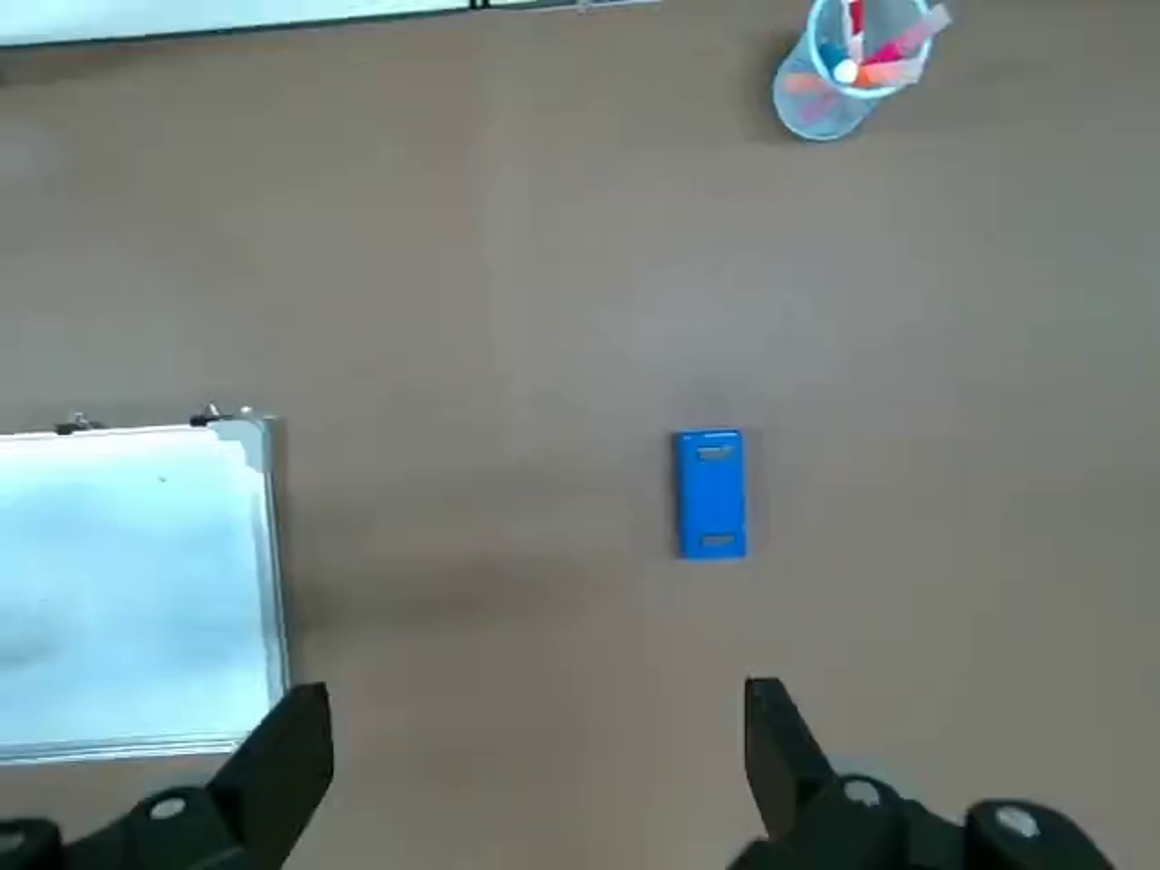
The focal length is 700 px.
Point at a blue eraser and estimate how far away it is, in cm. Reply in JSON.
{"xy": [711, 454], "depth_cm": 57.9}
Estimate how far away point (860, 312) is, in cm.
59.9
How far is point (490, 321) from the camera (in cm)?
60.3
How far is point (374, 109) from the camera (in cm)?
59.1
